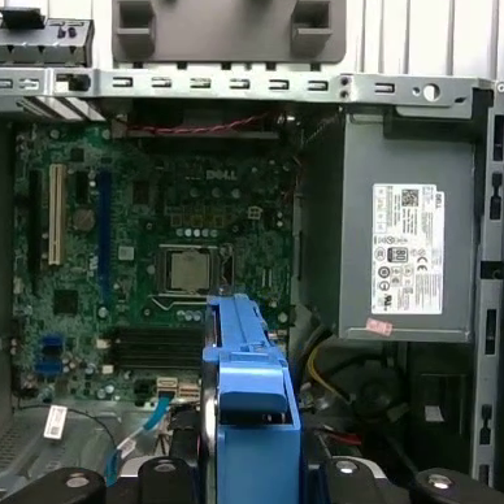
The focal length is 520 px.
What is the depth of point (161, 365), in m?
0.445
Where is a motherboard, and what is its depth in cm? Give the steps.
Position in the image: (134, 227)
Opposite edges: (15, 260), (292, 268)
Apparent size = √((292 − 15)² + (268 − 260)²) = 277 px
True size ≈ 24.2 cm
Distance = focal length × true size ÷ apparent size = 520 × 24.2 ÷ 277 = 45.4 cm
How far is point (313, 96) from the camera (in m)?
0.288
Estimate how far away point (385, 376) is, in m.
0.455
